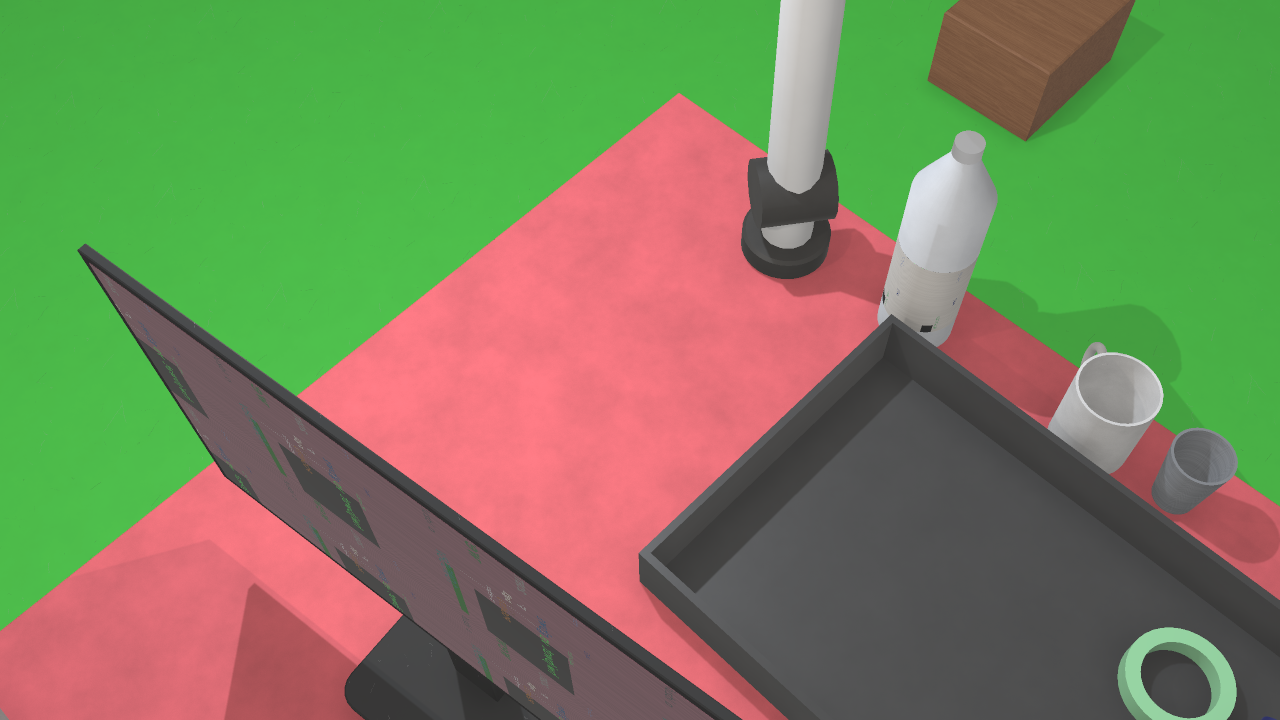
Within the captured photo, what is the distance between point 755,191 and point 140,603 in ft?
2.632

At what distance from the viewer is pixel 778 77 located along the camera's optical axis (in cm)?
130.6

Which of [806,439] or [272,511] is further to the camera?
[806,439]

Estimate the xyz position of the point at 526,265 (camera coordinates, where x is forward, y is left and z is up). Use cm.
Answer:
(154.1, 13.8, 11.5)

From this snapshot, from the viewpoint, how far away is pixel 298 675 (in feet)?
4.184

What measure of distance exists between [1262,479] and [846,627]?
54.79 inches

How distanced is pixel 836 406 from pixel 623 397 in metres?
0.241

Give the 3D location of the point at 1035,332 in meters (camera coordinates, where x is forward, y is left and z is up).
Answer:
(2.498, -0.781, 0.054)

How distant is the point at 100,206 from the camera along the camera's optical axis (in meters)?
2.695

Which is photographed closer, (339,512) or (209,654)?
(339,512)

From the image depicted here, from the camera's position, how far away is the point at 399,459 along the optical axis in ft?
4.602

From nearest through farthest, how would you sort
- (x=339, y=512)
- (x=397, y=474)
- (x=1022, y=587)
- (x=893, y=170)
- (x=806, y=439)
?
(x=397, y=474)
(x=339, y=512)
(x=1022, y=587)
(x=806, y=439)
(x=893, y=170)

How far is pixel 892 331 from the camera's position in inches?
55.59

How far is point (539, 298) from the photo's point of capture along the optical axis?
1515mm

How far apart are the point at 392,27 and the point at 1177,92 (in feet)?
5.898

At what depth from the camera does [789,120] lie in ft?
4.381

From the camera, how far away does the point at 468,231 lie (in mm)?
2647
